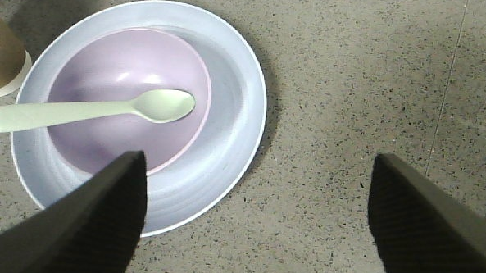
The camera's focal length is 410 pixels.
> Would the spoon @ (161, 106) be to the right of the fingers in this picture?
No.
> With respect to the cup @ (15, 60), is the bowl @ (124, 64) on the right or the left as seen in the photo?
Right.
> With respect to the picture, does the cup @ (15, 60) head down or up to reach the spoon @ (161, 106)?
Down.
> To put the spoon @ (161, 106) at the bowl @ (124, 64), which way in the frame must it move? Answer with up or down.
Up.
> Is the gripper's fingertip position past the bowl @ (124, 64) after moving 57 centimeters forward?
Yes.
